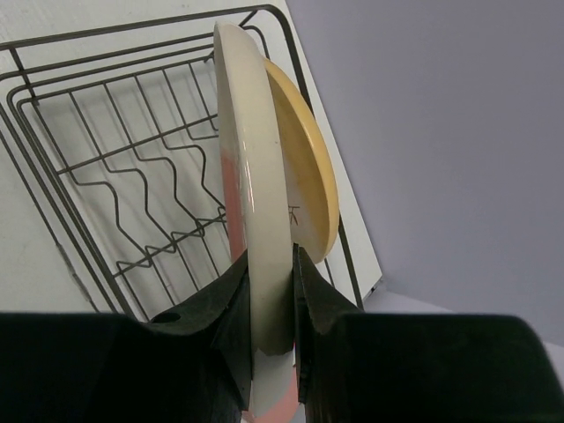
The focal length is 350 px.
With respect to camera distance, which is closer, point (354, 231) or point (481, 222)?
point (481, 222)

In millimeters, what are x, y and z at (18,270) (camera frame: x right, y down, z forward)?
(-243, 55, 308)

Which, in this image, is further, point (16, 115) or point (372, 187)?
point (372, 187)

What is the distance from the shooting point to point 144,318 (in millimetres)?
383

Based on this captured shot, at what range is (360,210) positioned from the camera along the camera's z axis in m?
0.601

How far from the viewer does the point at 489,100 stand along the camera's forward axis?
1.171ft

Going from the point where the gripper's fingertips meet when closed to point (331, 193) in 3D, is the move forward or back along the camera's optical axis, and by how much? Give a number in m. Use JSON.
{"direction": "forward", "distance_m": 0.112}

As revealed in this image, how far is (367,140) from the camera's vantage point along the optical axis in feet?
1.650

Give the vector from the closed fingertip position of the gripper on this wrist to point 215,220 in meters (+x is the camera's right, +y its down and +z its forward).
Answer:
(-0.084, -0.005, 0.270)

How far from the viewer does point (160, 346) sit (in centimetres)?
4.2

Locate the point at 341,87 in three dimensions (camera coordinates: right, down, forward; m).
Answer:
(0.073, -0.170, 0.480)

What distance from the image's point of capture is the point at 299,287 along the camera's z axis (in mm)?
97

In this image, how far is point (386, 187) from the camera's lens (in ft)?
1.742

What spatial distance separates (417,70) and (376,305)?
44.7 centimetres

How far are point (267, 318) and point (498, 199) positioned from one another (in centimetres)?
40.4

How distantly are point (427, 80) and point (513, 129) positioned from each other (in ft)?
0.342

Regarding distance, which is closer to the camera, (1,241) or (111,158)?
(1,241)

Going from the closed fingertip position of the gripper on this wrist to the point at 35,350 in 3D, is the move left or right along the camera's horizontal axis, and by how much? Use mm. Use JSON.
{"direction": "left", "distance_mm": 18}

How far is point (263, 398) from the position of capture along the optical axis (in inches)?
4.62

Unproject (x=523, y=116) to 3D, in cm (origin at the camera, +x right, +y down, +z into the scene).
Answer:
(23.6, -9.3, 34.3)

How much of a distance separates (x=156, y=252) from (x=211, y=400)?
1.120 ft

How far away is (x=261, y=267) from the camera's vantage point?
0.108 meters

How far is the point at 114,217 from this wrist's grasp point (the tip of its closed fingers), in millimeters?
268

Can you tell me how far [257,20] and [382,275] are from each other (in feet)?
1.598

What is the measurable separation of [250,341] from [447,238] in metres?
0.467

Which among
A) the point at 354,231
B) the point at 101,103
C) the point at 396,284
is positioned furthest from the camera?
the point at 396,284

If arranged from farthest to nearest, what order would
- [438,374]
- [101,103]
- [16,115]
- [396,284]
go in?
[396,284] > [101,103] > [16,115] > [438,374]
